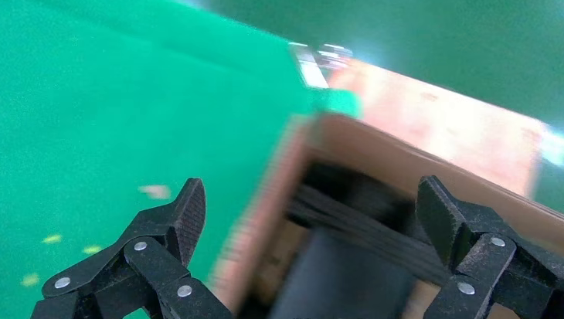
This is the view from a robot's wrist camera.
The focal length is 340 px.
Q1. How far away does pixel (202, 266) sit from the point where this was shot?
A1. 47.8 centimeters

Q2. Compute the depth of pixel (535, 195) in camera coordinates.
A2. 45.0 centimeters

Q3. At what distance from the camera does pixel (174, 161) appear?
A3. 49.4 centimeters

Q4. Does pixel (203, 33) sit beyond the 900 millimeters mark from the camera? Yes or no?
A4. no

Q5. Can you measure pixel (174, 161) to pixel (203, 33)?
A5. 19.6 centimeters

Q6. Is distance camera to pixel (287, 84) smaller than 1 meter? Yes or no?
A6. yes

